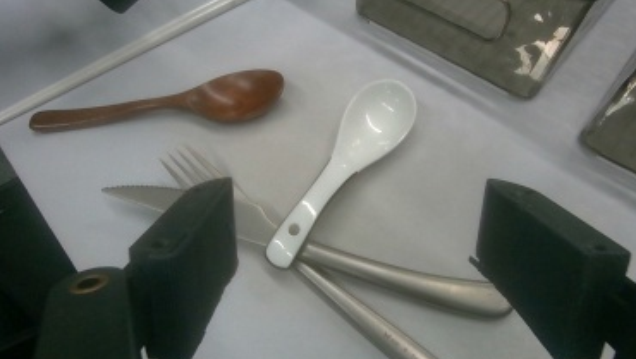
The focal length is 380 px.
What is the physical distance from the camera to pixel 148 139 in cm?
25.5

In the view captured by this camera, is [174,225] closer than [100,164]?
Yes

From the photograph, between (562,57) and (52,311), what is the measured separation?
27.5cm

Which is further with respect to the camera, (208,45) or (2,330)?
(208,45)

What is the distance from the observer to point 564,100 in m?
0.242

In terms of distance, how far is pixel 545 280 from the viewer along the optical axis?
0.250 ft

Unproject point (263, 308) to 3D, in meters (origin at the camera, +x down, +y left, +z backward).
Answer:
(0.067, 0.028, -0.195)

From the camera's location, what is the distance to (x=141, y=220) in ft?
0.741

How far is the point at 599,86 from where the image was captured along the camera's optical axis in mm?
245

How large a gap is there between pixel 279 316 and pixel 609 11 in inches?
12.72

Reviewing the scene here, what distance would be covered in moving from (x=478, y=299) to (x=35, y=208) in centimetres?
27.3

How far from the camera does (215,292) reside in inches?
3.29

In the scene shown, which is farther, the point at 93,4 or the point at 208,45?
the point at 93,4

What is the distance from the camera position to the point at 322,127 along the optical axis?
248mm

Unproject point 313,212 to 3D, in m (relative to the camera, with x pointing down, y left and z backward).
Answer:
(0.017, 0.002, -0.197)

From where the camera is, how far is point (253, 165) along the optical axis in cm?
23.8

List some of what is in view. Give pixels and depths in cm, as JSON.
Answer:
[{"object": "chopsticks", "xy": [122, 50], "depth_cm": 30.0}]

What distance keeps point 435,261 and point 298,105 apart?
136 millimetres
